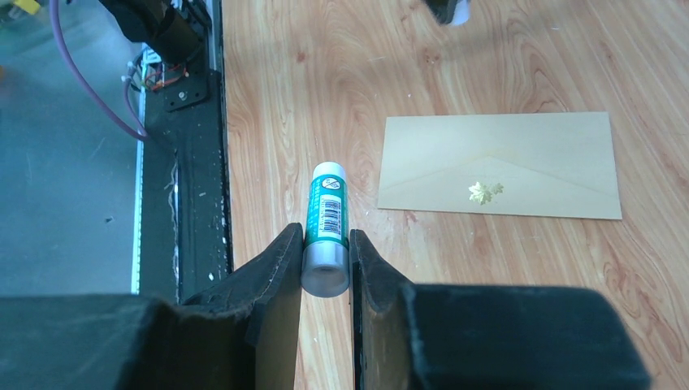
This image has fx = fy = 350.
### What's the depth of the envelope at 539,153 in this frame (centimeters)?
It's roughly 34 centimeters from the lens.

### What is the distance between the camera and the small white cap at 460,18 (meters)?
I'd say 0.30 meters.

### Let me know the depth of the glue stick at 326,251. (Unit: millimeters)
Looks like 131 millimeters.

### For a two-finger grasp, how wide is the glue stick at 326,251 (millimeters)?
Just about 17 millimeters.

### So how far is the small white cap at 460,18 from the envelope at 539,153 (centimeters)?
15 centimeters

